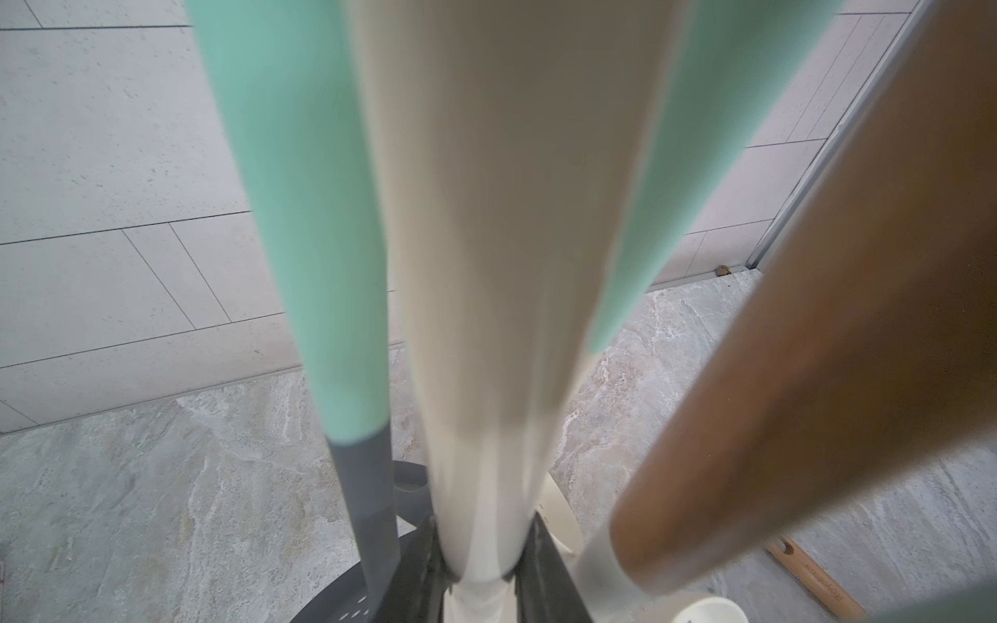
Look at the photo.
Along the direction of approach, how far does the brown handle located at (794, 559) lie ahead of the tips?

12.3 cm

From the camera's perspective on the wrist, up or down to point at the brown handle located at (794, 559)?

down

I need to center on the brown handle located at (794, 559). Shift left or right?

right

